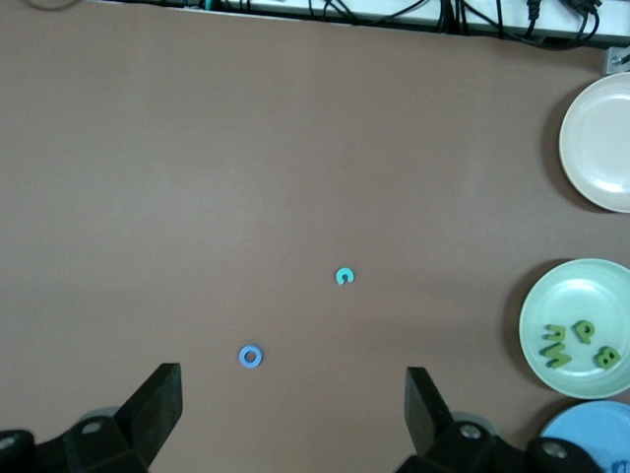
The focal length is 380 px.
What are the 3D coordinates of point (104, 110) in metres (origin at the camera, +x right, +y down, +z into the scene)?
(-0.322, -0.196, 0.572)

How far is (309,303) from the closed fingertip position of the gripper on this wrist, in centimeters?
40.5

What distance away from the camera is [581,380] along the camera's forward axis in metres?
0.55

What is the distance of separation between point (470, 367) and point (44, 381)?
64.1cm

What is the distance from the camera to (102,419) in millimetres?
113

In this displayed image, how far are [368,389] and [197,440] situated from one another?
269mm

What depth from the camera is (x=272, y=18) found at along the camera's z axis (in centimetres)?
56.9

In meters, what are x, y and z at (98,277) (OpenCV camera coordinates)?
(-0.331, 0.055, 0.572)

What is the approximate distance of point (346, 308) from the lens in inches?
22.32

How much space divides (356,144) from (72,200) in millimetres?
437

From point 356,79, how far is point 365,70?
1.9cm

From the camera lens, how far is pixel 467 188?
564 millimetres

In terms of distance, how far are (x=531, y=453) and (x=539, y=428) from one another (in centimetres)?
58.7

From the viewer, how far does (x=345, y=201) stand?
1.860 ft

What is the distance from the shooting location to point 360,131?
0.57 m

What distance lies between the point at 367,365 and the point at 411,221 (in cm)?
22.3

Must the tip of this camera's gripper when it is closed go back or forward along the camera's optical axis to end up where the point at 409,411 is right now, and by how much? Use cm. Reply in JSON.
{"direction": "back", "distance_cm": 2.0}

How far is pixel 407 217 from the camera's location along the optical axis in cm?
56.6

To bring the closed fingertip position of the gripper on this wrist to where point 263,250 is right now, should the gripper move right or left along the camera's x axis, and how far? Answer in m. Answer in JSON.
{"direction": "left", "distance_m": 0.071}

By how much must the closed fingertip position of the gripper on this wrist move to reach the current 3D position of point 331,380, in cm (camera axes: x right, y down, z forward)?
(3.0, 14.6, 40.3)

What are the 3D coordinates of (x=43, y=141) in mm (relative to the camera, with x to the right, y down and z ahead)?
(-416, -151, 573)

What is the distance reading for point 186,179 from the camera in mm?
570
